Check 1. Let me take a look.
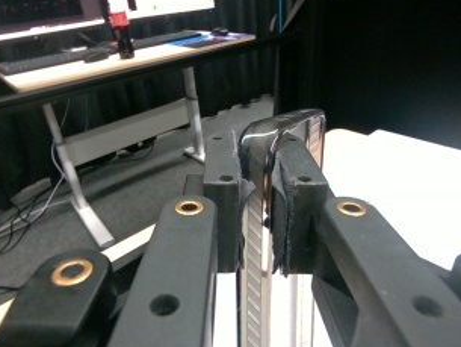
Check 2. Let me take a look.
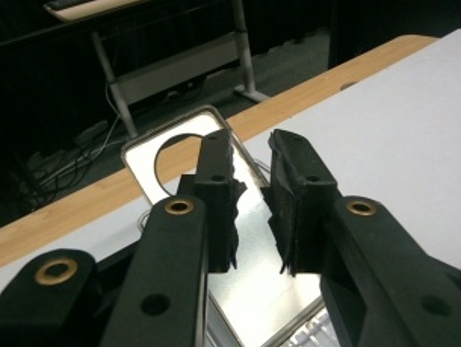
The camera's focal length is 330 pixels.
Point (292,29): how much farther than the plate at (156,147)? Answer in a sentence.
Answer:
The front-to-back separation from the plate at (156,147) back to point (292,29) is 2.23 metres.
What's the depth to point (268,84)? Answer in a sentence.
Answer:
The depth at point (268,84) is 2.05 metres.
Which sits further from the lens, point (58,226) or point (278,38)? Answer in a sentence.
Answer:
Of point (278,38) and point (58,226), the more remote from the camera is point (278,38).
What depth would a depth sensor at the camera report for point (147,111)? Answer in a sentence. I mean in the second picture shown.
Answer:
Point (147,111) appears at a camera distance of 2.07 metres.
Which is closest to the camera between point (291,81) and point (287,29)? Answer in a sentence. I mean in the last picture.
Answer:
When point (291,81) and point (287,29) are compared by distance to the camera, the closer is point (291,81).
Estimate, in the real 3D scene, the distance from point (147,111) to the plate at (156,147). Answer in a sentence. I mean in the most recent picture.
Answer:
The 3D distance between point (147,111) and the plate at (156,147) comes to 1.93 metres.
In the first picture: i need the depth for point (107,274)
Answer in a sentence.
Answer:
Looking through the camera, point (107,274) is about 0.06 metres away.
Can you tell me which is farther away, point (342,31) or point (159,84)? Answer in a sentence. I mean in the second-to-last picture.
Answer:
For point (342,31) versus point (159,84), the deeper object is point (159,84).
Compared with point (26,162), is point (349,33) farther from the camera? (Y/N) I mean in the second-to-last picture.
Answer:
N
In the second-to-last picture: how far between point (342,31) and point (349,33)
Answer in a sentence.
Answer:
distance from point (342,31) to point (349,33) is roughly 0.04 metres
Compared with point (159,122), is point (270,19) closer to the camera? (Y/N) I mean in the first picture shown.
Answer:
N
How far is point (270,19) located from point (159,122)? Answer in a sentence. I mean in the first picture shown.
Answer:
Point (270,19) and point (159,122) are 1.37 metres apart.
